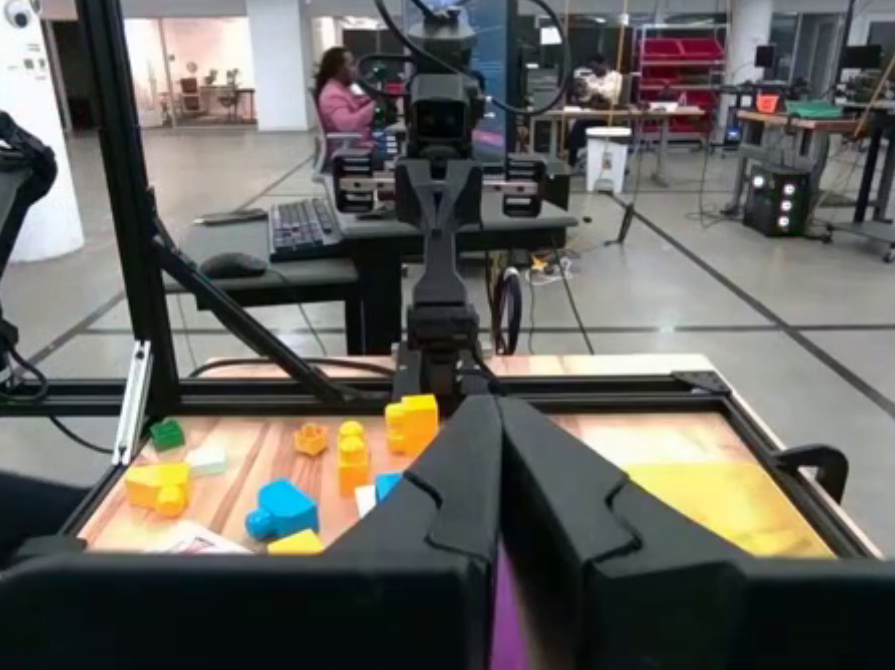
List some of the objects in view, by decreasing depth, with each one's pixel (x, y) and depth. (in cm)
- white trash bin: [607, 147]; 570.8 cm
- red shelf: [685, 69]; 553.5 cm
- black computer tower: [779, 203]; 490.5 cm
- black computer mouse: [223, 265]; 119.1 cm
- green cube: [165, 436]; 77.9 cm
- yellow toy block: [310, 440]; 77.8 cm
- white block: [207, 460]; 74.3 cm
- orange toy block: [354, 458]; 70.2 cm
- yellow toy block: [143, 486]; 67.9 cm
- yellow sheet: [737, 502]; 66.4 cm
- yellow toy block: [171, 500]; 65.7 cm
- blue toy block: [283, 510]; 62.0 cm

